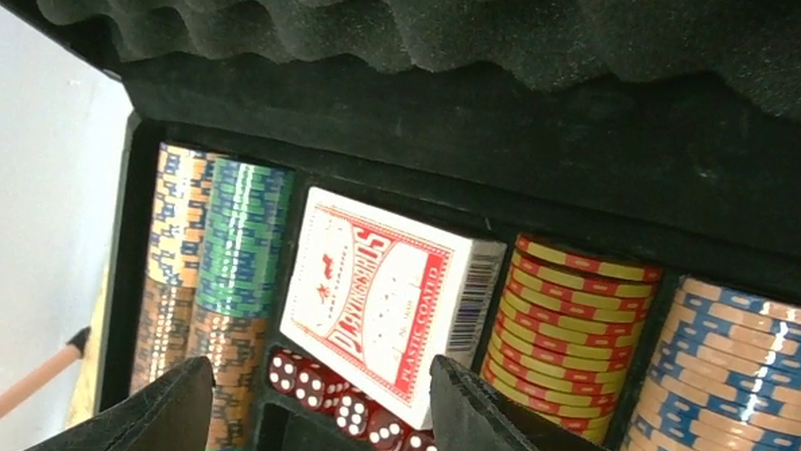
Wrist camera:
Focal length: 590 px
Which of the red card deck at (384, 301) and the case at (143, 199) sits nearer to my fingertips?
the red card deck

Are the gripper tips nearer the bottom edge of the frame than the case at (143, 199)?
yes

